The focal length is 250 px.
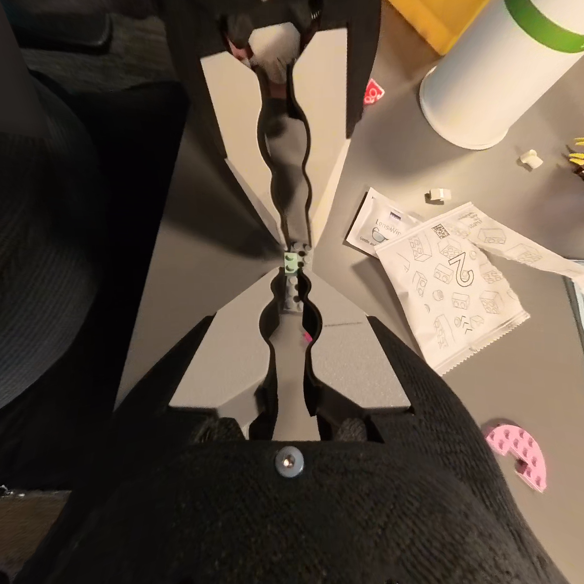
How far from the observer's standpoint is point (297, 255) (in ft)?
0.546

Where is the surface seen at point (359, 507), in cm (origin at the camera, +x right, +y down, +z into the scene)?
(1.2, 3.9, 4.4)

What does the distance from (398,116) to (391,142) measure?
29 millimetres

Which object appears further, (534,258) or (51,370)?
(51,370)

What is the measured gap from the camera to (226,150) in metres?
0.130

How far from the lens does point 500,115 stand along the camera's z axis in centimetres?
19.0

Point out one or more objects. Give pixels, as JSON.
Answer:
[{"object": "green band", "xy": [543, 29]}]

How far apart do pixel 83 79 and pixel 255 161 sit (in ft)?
4.272

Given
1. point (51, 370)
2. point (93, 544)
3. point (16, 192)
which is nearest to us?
point (93, 544)

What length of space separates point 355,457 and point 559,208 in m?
0.300

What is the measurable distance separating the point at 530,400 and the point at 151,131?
40.0 centimetres

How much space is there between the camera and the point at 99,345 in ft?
0.692

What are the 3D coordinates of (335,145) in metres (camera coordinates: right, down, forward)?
(0.022, -0.075, 0.125)

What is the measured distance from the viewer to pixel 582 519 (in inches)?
6.40

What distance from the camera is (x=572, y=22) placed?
0.139 metres

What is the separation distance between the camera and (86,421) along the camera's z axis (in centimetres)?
20.6

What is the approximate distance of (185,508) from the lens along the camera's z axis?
0.144 ft

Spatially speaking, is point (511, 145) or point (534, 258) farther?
point (511, 145)
